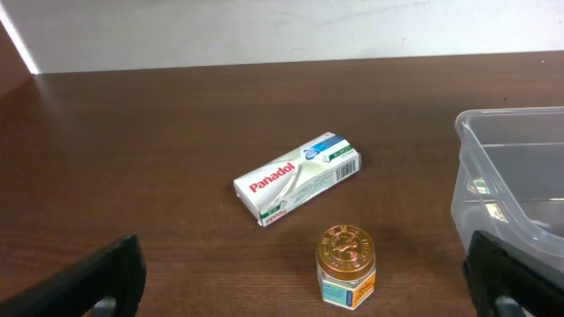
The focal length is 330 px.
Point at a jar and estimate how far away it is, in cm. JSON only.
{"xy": [344, 248], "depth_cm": 22.5}
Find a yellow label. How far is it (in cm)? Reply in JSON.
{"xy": [365, 289], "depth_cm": 23.3}
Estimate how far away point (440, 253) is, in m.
0.275
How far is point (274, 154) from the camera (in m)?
0.398
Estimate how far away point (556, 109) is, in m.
0.262
